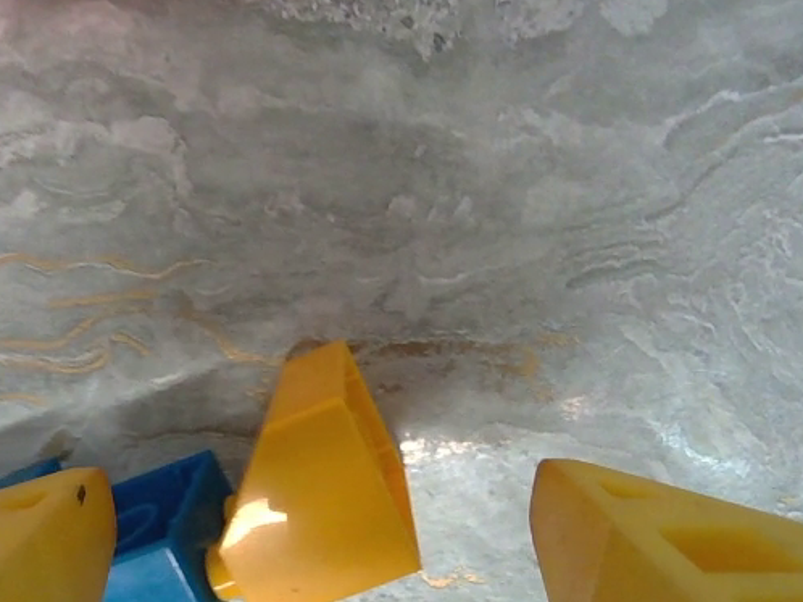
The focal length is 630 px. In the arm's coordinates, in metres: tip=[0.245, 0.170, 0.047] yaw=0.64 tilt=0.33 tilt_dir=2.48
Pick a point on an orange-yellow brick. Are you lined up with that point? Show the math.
Orange-yellow brick: pixel (323, 489)
Spot straight below the gripper: (324, 493)
Offset right in the image: about 0.000 m
Offset up in the image: about 0.001 m
Image right, in the arm's axes = (cos(yaw), sin(yaw)) = (cos(0.64), sin(0.64)) = (0.802, 0.597)
Image up, in the arm's axes = (-sin(yaw), cos(yaw)) = (-0.597, 0.802)
Move = offset right * image right + offset up * image up = 0.000 * (0.802, 0.597) + 0.001 * (-0.597, 0.802) = (-0.001, 0.001) m
Goal = tip + move = (0.245, 0.170) + (-0.001, 0.001) = (0.244, 0.171) m
Length of the move = sqrt((-0.001)^2 + 0.001^2) = 0.001 m
Lined up (within 0.02 m)? 0.001 < 0.02, so yes
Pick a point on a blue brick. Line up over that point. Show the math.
Blue brick: pixel (162, 547)
Spot straight below the gripper: (324, 493)
Offset right in the image: about -0.026 m
Offset up in the image: about -0.010 m
Image right, in the arm's axes = (cos(yaw), sin(yaw)) = (cos(0.64), sin(0.64)) = (0.802, 0.597)
Image up, in the arm's axes = (-sin(yaw), cos(yaw)) = (-0.597, 0.802)
Move = offset right * image right + offset up * image up = -0.026 * (0.802, 0.597) + (-0.010) * (-0.597, 0.802) = (-0.015, -0.024) m
Goal = tip + move = (0.245, 0.170) + (-0.015, -0.024) = (0.230, 0.146) m
Length of the move = sqrt((-0.015)^2 + (-0.024)^2) = 0.028 m
Lined up already (within 0.02 m)? 0.028 >= 0.02, so no
